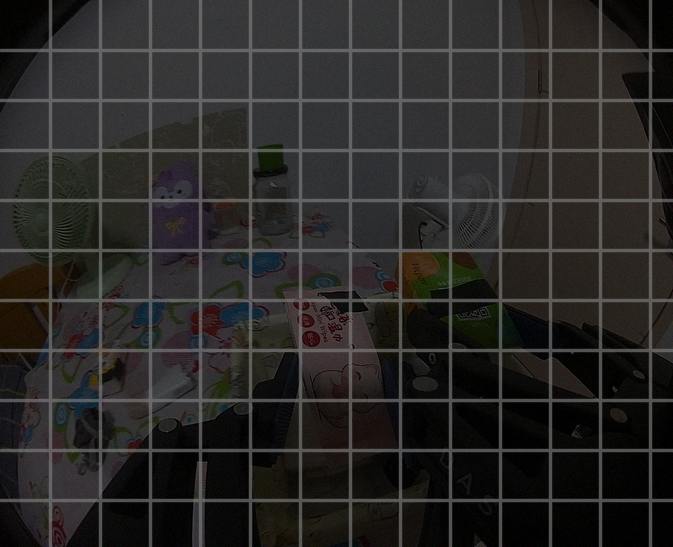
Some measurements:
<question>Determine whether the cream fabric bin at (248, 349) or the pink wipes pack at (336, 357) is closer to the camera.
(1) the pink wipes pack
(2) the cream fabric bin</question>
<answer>(1)</answer>
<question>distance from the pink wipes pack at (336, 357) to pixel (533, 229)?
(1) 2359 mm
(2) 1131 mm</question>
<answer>(2)</answer>
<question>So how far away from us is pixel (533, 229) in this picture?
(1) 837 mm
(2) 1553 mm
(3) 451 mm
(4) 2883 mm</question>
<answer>(1)</answer>
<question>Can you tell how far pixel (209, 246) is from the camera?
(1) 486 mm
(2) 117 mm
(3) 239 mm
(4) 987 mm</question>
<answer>(1)</answer>
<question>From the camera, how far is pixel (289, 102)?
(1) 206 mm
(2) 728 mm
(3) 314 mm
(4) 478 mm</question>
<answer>(4)</answer>
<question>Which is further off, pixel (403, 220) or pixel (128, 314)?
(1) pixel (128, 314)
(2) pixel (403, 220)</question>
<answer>(2)</answer>
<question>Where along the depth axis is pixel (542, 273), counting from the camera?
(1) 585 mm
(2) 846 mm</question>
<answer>(2)</answer>
